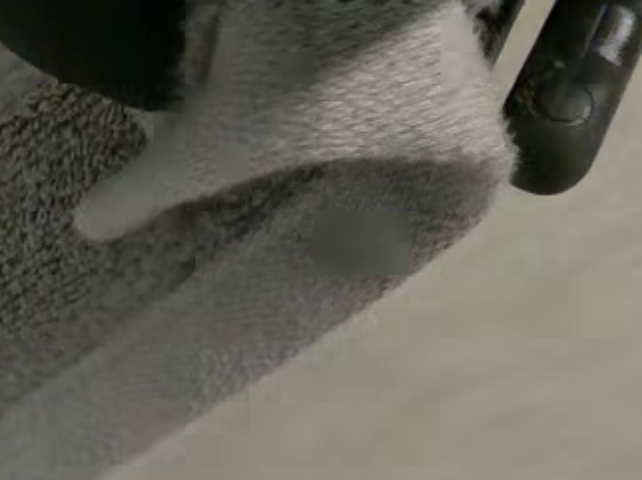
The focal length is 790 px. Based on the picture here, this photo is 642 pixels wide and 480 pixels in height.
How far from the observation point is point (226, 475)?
62.1cm

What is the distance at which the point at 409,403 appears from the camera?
594 millimetres

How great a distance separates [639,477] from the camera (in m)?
0.589

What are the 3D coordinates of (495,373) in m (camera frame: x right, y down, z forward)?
(0.126, 0.096, 0.583)

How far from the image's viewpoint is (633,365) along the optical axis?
1.877 ft

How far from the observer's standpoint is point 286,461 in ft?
2.012

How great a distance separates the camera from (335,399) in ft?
1.969

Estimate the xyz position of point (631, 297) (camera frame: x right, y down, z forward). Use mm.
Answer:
(218, 40, 562)

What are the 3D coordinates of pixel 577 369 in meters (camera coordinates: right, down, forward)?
(0.184, 0.092, 0.577)

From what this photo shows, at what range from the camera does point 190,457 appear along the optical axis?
62.2 centimetres

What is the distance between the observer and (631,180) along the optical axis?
1.794 feet

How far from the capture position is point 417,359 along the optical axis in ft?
1.927
